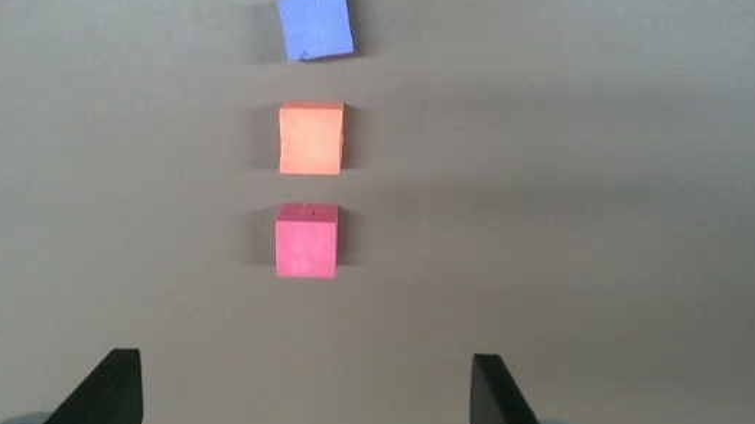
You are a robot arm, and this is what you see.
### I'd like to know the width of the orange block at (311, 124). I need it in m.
Maybe 0.059 meters.

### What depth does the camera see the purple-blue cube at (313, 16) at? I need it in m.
0.508 meters from the camera.

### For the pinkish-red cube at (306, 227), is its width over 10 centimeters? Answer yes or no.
No.

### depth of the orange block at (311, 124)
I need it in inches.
About 20.9 inches.

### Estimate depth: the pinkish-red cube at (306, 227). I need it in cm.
The camera is 55.5 centimeters from the pinkish-red cube at (306, 227).

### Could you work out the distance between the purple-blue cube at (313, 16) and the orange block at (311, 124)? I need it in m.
Roughly 0.099 meters in a straight line.

